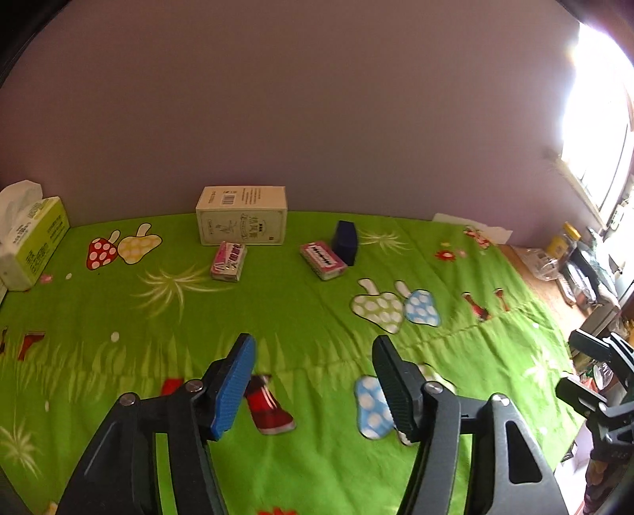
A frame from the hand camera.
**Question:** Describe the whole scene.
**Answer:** A table covered with a bright green cloth printed with mushrooms and boots stands against a plain purplish wall. A cream carton, two small pink and white boxes, a dark blue box and a tissue box sit toward the back. Black gripper fingers reach in from the bottom, and a bright window and some clutter are at the right.

**Question:** i need the depth for the cream carton at pixel <242, 216>
**Answer:** Approx. 23.9 centimeters.

**Question:** Checking: how far is the cream carton at pixel <242, 216> from the spot at pixel <396, 306>?
**Answer:** Approx. 18.2 centimeters.

**Question:** What's the camera depth reading for the dark blue box at pixel <346, 242>?
**Answer:** Approx. 25.6 centimeters.

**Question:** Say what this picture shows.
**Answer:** Black gripper fingers are in front of a table with a green patterned cloth and several small boxes on it.

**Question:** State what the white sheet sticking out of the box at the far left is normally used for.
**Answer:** Wiping the nose or hands

